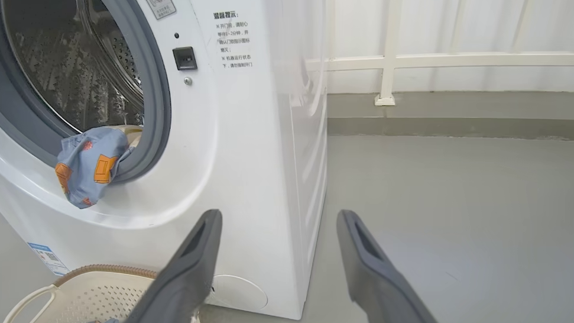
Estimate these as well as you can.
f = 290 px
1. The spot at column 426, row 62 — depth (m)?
Around 0.986 meters.
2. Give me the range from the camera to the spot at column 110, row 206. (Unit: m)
Close to 0.437 meters.
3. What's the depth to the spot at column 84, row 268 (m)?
It's roughly 0.466 meters from the lens.
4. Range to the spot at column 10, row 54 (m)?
Roughly 0.406 meters from the viewpoint.
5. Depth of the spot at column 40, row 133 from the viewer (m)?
0.418 meters or so.
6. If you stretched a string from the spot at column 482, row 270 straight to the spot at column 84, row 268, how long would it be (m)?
That's roughly 0.723 meters.
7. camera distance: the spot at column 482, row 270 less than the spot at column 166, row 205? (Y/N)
N
